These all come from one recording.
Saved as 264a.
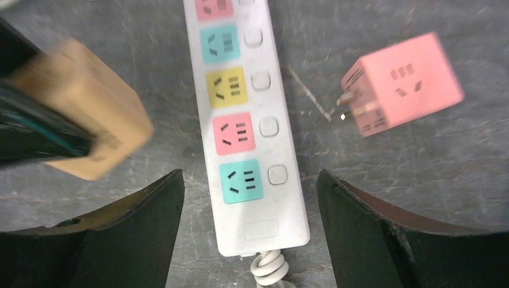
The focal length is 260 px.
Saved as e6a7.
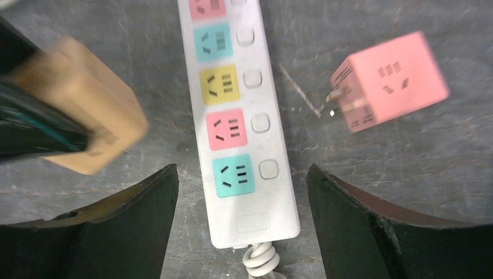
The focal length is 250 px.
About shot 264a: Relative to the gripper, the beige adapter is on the left.
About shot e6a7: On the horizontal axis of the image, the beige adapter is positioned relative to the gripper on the left.
